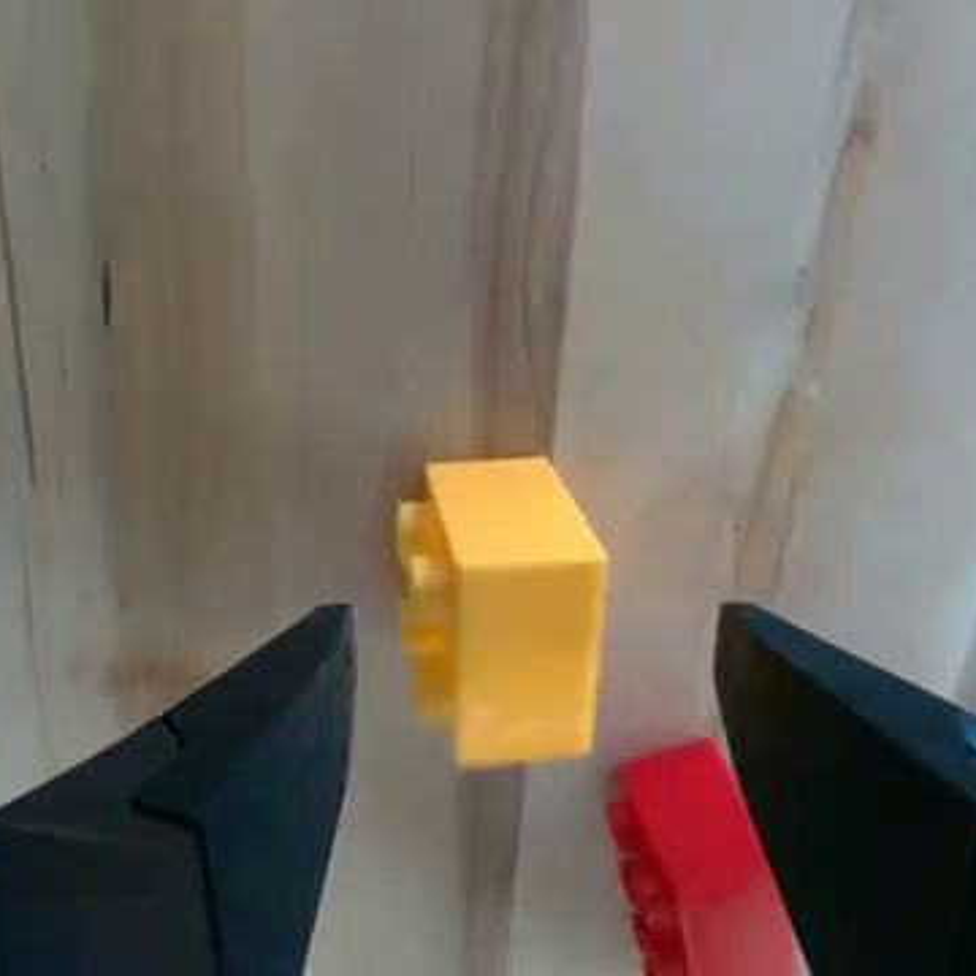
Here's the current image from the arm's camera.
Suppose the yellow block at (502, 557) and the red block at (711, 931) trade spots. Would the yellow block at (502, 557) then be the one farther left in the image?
no
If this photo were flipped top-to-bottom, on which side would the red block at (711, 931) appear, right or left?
right
